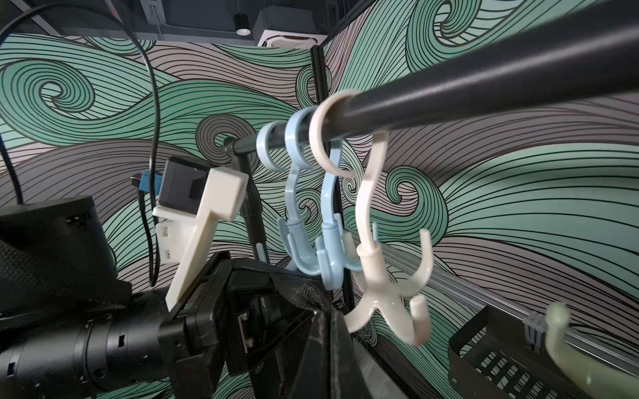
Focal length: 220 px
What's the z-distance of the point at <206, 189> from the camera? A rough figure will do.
About 0.14 m.

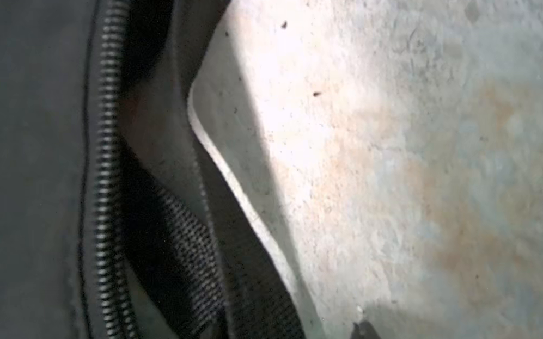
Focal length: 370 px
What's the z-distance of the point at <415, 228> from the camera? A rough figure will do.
About 0.10 m.

